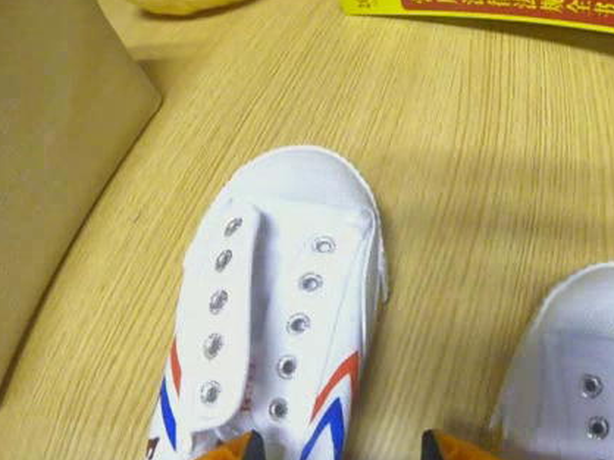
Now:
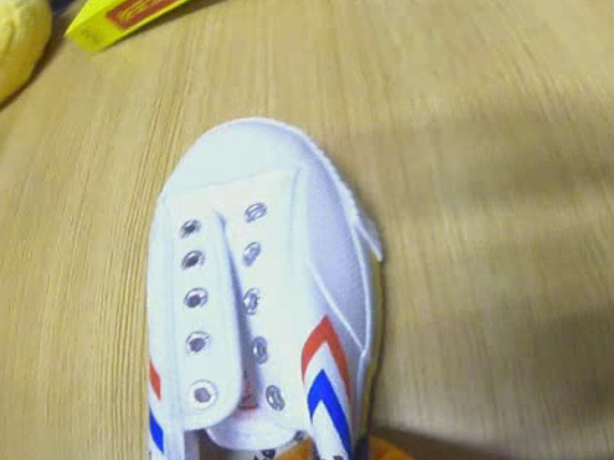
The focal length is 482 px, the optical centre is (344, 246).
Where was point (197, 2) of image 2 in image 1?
[512, 26]
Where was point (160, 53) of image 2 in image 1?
[456, 63]
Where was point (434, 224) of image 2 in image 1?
out of view
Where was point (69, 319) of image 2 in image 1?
hidden
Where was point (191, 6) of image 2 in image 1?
[502, 26]
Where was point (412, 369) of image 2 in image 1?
out of view
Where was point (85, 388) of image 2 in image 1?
hidden
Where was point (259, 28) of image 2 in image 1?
[586, 99]
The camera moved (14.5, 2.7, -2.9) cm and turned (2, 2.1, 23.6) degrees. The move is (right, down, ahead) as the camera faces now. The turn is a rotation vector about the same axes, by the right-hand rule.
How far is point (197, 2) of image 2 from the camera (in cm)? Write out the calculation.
In image 1: (512, 26)
Lens distortion: too large to triangulate
Estimated depth ≈ 34.8 cm
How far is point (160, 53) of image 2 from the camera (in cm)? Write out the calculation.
In image 1: (456, 63)
Lens distortion: too large to triangulate
Estimated depth ≈ 32.4 cm
